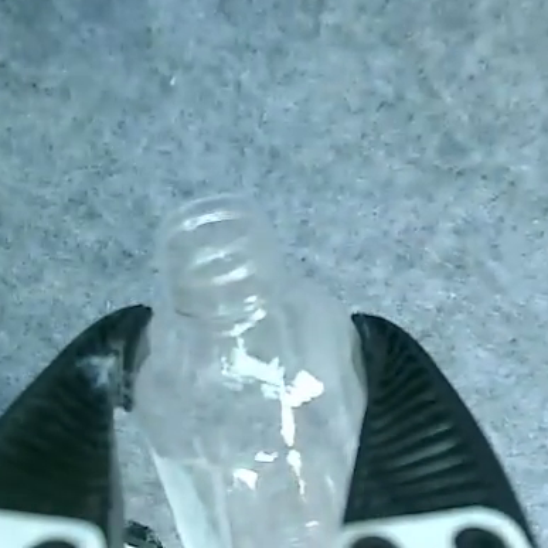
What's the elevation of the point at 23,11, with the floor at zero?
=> 0.0 centimeters
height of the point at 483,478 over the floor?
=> 10.7 centimeters
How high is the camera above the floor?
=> 17.1 centimeters
